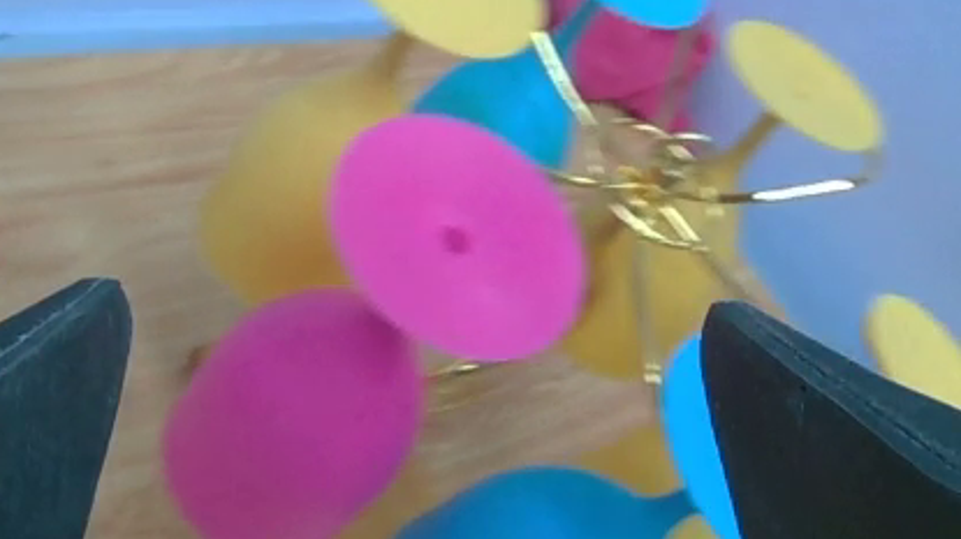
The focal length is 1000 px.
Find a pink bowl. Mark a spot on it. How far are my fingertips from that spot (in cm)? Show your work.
Where the fingertips would meet: at (409, 308), depth ≈ 14.9 cm
Pink bowl: at (297, 415), depth ≈ 30.8 cm
Ahead = object depth − fingertip depth = 30.8 − 14.9 = 15.9 cm
Right of the fingertips ≈ -3.5 cm
Down from the fingertips ≈ 5.3 cm
Distance = √(ahead² + right² + down²) = √(15.9² + (-3.5)² + 5.3²) = 17.1 cm
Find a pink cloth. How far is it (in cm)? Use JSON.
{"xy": [624, 52], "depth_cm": 95.5}
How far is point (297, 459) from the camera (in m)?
0.31
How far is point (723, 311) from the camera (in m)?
0.14
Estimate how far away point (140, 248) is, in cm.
62.9
